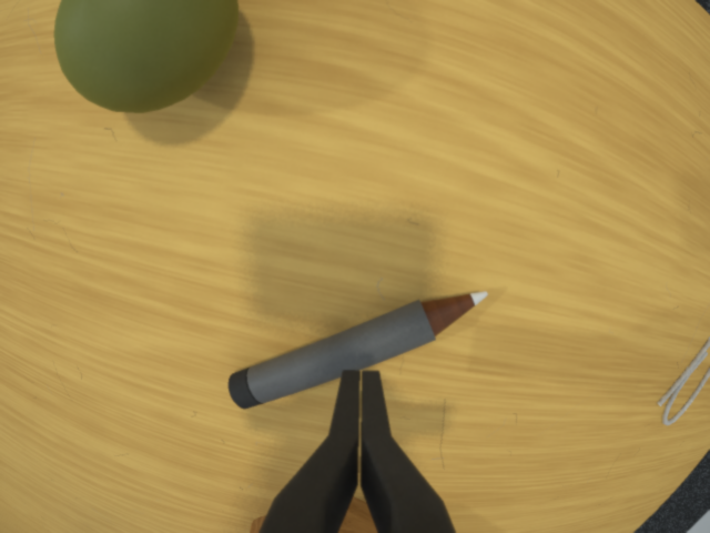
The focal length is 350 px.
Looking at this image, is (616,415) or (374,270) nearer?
(374,270)

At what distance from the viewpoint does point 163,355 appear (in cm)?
14.4

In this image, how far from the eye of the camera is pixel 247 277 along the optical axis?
0.13 metres

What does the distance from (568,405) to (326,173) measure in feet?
0.56

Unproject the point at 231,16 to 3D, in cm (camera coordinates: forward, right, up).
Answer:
(7.5, -3.3, 6.8)

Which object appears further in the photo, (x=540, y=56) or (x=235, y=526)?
(x=235, y=526)

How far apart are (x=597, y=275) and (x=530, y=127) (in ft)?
0.24

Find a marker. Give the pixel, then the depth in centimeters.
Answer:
(348, 350), 12.4 centimeters

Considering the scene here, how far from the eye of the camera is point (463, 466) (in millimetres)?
170

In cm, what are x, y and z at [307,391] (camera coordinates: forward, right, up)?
(14.9, -2.1, -5.5)

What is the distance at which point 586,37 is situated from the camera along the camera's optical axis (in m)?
0.10

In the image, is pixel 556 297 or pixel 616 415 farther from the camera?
pixel 616 415

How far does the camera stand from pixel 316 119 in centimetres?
11.2

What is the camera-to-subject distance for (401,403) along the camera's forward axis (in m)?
0.15

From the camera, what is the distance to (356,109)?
0.11m

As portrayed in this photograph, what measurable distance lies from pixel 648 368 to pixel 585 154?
0.452 feet

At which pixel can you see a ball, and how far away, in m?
(142, 49), 0.060 m

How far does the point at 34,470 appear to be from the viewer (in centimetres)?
19.8

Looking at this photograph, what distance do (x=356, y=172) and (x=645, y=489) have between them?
37.8cm
